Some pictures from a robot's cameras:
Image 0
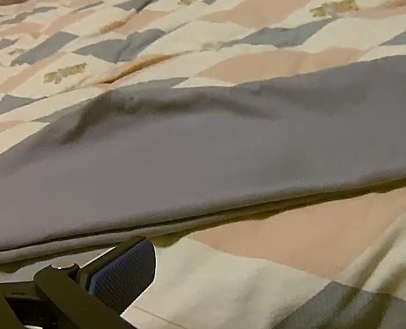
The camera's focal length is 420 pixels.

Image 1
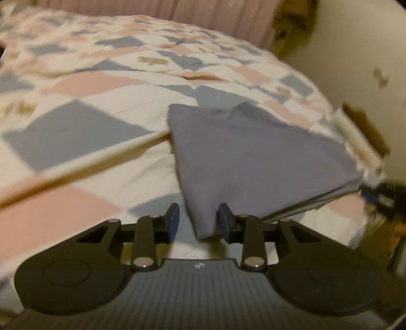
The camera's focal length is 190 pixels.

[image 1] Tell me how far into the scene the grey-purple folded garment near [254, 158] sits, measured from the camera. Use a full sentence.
Relative to the camera, the grey-purple folded garment near [254, 158] sits at a depth of 23.2 centimeters.
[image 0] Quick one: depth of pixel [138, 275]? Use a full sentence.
Pixel [138, 275] is at a depth of 12.4 centimeters.
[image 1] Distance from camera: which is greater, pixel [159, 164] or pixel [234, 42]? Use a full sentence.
As for pixel [159, 164] and pixel [234, 42], the farther away is pixel [234, 42].
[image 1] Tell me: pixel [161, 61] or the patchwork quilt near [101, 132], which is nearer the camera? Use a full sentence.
Comparing pixel [161, 61] with the patchwork quilt near [101, 132], the nearer to the camera is the patchwork quilt near [101, 132].
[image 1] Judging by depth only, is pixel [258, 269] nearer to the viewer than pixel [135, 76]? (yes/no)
Yes.
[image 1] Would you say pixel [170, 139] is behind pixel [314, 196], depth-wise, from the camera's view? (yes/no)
Yes.
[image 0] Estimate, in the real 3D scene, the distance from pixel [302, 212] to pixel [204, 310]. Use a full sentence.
Pixel [204, 310] lies at a distance from pixel [302, 212] of about 9.8 centimeters.
